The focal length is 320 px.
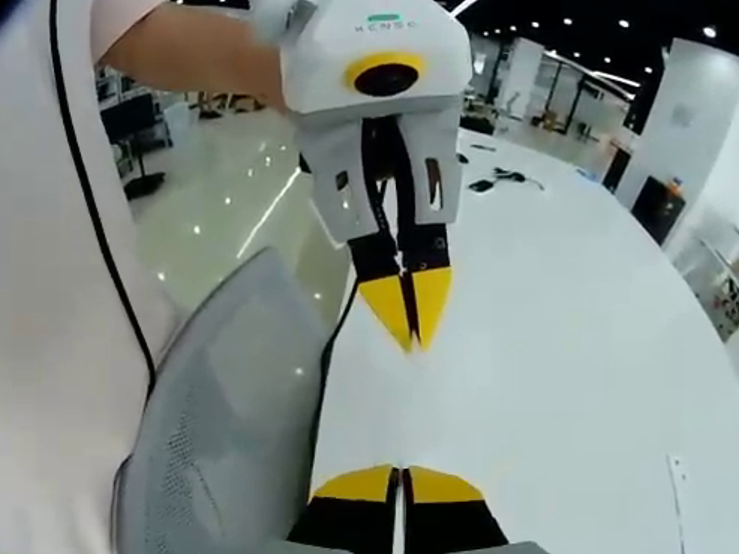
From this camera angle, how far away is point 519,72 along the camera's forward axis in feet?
14.87

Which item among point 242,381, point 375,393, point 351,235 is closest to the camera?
point 351,235

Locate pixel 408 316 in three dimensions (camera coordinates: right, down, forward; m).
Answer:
(0.020, 0.021, 0.165)

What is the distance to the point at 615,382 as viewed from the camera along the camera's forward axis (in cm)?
40.1

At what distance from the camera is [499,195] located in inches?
34.68

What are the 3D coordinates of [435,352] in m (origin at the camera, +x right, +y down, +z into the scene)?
(0.092, 0.105, 0.426)

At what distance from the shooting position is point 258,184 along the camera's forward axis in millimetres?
2855

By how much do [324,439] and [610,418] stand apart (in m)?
0.43

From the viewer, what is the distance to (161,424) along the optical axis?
194 mm

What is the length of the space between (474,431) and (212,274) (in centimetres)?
198.3

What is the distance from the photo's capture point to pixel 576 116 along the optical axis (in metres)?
4.38

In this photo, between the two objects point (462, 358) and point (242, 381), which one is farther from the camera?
point (462, 358)

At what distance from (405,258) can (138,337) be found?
0.18 m

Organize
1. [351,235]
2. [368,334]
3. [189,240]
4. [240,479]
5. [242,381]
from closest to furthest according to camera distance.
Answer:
[351,235] < [240,479] < [242,381] < [368,334] < [189,240]

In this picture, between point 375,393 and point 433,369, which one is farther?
point 433,369

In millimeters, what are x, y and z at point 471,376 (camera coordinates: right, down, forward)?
(138, 135, 400)

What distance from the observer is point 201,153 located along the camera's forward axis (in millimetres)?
3486

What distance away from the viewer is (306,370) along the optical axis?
382 millimetres

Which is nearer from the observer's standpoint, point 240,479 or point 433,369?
point 240,479

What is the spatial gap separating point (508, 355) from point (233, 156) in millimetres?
3855

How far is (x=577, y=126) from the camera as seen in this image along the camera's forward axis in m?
4.48

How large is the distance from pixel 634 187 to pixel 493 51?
406.4 centimetres

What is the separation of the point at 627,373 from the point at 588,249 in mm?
426
